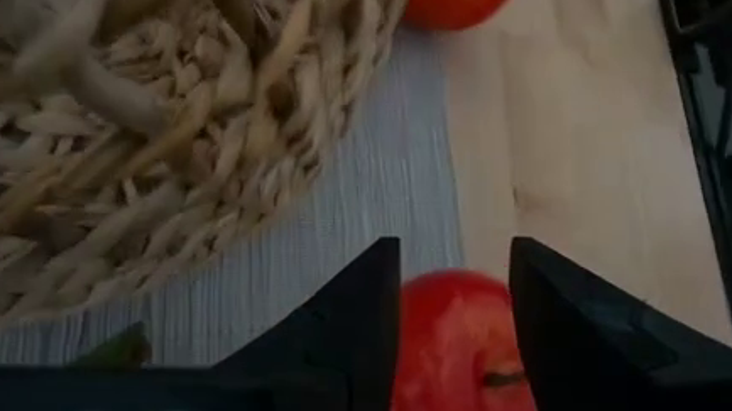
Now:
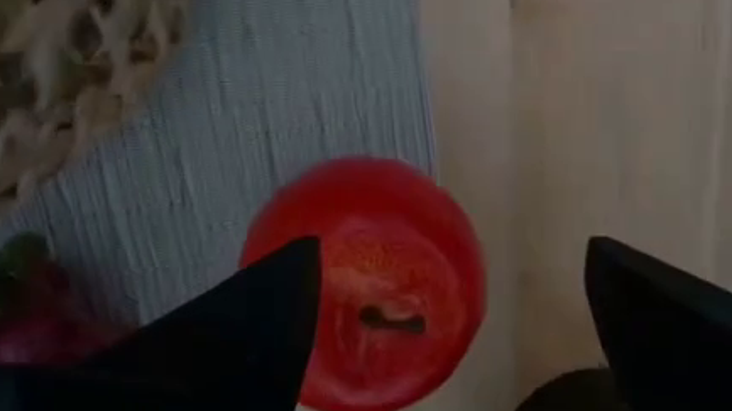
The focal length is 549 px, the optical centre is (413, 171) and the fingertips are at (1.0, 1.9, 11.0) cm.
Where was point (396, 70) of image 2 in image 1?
[444, 234]
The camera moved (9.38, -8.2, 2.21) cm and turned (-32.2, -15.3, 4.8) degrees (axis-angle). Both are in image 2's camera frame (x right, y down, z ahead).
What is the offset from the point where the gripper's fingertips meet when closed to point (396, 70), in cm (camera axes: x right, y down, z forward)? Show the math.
In image 1: (444, 234)
Lens distortion: small
Without the rotation = (444, 234) rotated by (32.2, 15.3, -4.8) degrees = (604, -111)
Shift in x = 604 - 396 = 208 px
Pixels from centre = 604 - 413 = 191 px
Depth = (focal length * move right - pixels from centre * move ahead) / shift = (549 * 9.38 - 191 * 2.21) / 208 = (5149.62 - 422.11) / 208 = 4727.51 / 208 = 22.7 cm
Right of the camera = (x - centre x) * depth / focal length = (396 - 413) * 22.7 / 549 = -0.7 cm
Down from the camera = (y - centre y) * depth / focal length = (70 - 171) * 22.7 / 549 = -4.2 cm
Offset = (right, down, depth) - fingertips = (-0.7, -4.2, 22.7) - (1.0, 1.9, 11.0) = (-1.7, -6.1, 11.7) cm
Between the fingers? no
